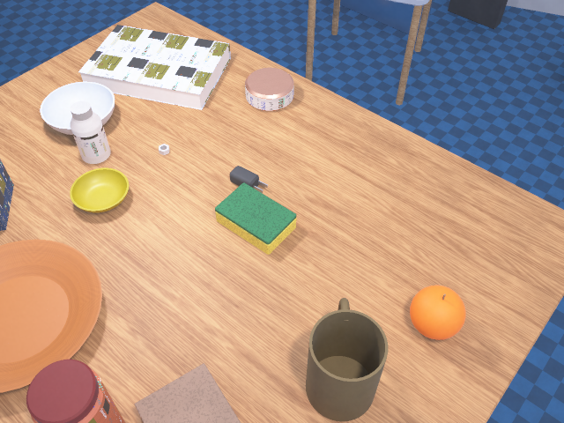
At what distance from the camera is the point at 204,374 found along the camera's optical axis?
0.65 metres

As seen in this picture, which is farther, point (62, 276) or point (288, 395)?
point (62, 276)

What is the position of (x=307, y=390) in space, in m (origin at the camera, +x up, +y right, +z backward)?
(-0.208, 0.029, -0.668)

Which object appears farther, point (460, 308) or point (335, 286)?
point (335, 286)

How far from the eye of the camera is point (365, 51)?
2.53 metres

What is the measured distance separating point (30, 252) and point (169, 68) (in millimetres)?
415

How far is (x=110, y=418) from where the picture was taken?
1.864 feet

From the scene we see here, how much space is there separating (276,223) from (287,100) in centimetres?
28.4

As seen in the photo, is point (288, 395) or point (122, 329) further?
point (122, 329)

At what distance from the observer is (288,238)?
824mm

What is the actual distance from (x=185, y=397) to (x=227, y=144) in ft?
1.46

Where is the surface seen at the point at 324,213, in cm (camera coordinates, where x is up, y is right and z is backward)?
(-0.3, 6.3, -85.3)

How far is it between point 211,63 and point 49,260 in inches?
17.97

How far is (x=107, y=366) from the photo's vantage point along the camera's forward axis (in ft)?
2.29

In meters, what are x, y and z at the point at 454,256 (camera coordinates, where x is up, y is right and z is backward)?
(-0.062, 0.240, -0.805)

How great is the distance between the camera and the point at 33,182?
89.1 centimetres

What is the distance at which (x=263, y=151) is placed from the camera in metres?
0.94

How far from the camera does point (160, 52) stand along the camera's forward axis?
1053mm

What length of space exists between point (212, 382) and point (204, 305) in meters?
0.13

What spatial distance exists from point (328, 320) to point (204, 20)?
2.32m

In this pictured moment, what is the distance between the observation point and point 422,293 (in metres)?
0.70
